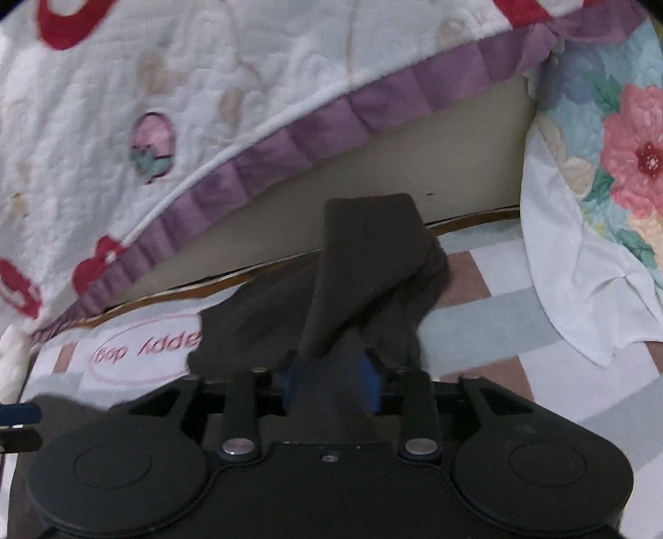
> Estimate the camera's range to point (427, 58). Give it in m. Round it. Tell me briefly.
The depth of point (427, 58) is 0.18 meters.
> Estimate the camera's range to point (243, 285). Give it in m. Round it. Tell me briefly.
The depth of point (243, 285) is 0.34 meters.
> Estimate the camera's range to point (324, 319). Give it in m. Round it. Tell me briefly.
The depth of point (324, 319) is 0.22 meters.
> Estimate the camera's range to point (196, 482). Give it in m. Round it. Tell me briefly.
The depth of point (196, 482) is 0.04 meters.
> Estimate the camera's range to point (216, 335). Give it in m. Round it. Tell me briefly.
The depth of point (216, 335) is 0.29 meters.
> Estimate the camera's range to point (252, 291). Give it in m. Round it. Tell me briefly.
The depth of point (252, 291) is 0.32 meters.
